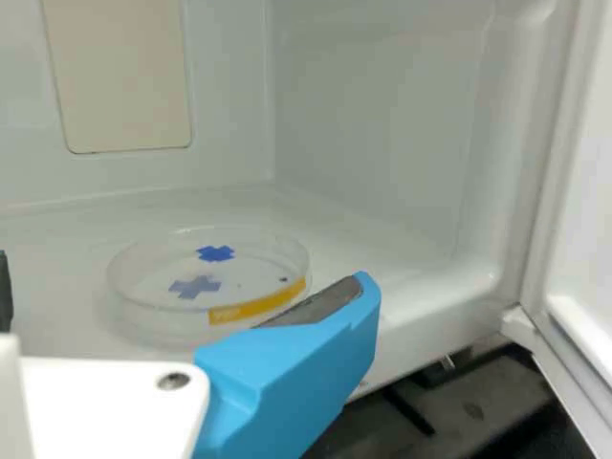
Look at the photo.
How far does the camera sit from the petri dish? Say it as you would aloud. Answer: twenty-five centimetres
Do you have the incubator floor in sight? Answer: yes
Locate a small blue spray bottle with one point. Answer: not in this picture
